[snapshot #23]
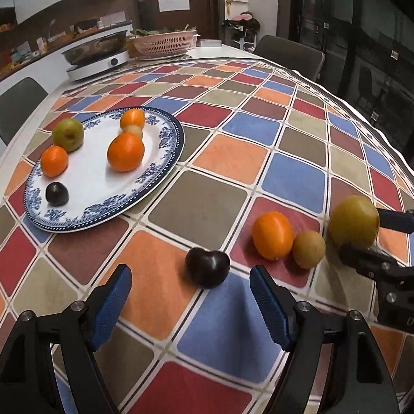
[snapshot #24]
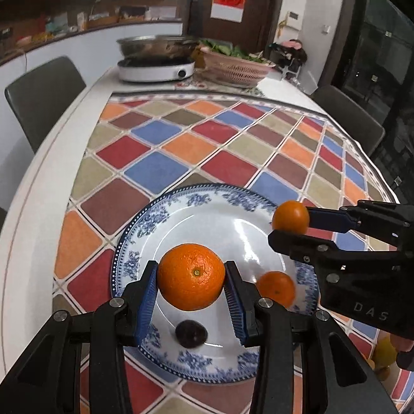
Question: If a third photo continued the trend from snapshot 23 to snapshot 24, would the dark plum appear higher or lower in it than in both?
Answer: lower

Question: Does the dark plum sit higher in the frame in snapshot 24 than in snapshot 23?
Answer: no

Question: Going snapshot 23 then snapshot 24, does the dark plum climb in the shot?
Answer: no

